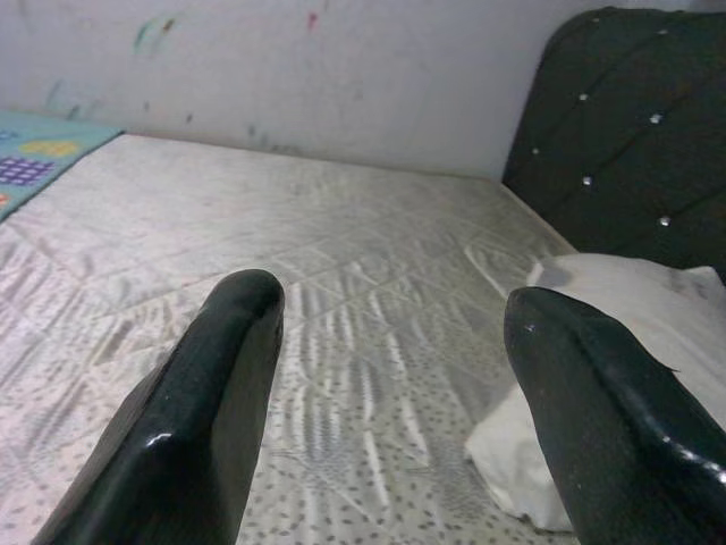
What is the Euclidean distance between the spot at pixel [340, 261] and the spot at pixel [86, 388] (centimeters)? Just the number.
49.3
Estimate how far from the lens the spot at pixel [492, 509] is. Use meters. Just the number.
0.506
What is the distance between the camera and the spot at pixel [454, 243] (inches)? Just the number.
43.1
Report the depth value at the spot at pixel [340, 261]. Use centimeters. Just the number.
91.7
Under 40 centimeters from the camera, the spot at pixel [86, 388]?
no
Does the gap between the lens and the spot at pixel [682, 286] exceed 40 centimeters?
yes
